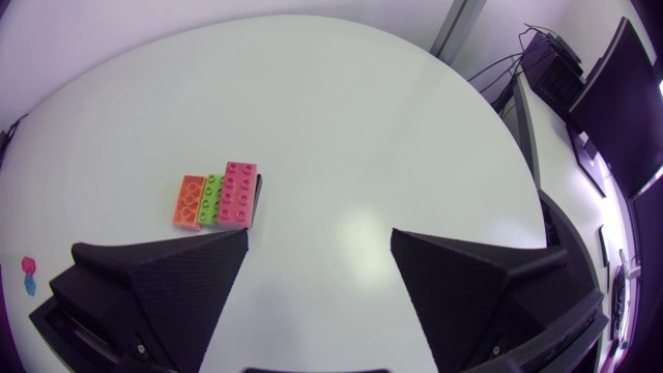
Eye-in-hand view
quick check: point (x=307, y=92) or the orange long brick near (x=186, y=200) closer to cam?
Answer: The orange long brick near (x=186, y=200).
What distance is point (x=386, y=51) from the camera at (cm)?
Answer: That's 47.5 cm.
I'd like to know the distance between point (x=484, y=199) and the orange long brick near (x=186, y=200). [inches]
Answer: Close to 17.0 in.
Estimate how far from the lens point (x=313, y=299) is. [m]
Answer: Around 0.233 m.
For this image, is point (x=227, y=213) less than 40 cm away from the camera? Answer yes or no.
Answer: Yes
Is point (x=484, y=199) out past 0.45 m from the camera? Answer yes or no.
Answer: No
